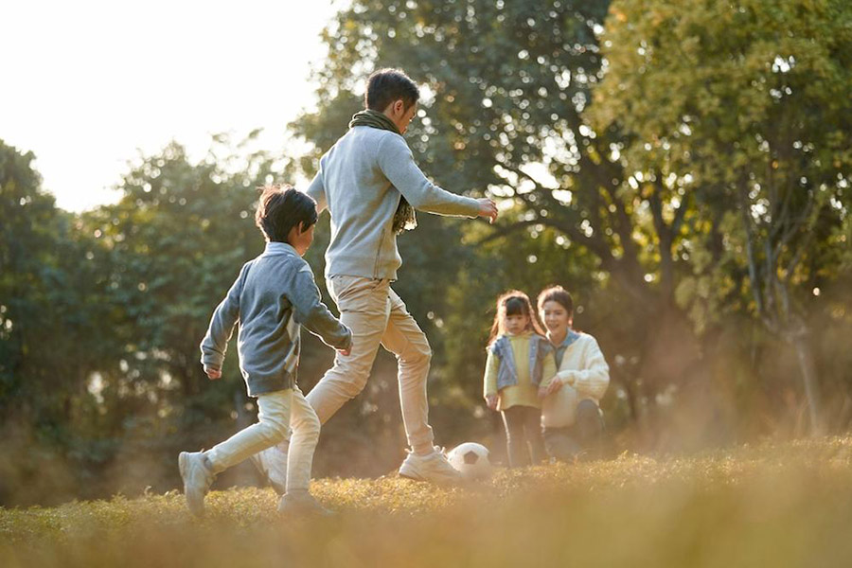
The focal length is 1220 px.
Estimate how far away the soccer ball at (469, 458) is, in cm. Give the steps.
Endpoints: (447, 459), (490, 460)
Actual span ≈ 28.1 cm
Apparent span = sqrt((490 - 447)^2 + (460 - 459)^2) = 43 px
Distance from the camera = focal length * actual span / apparent span = 1220 * 28.1 / 43 = 797.3 cm
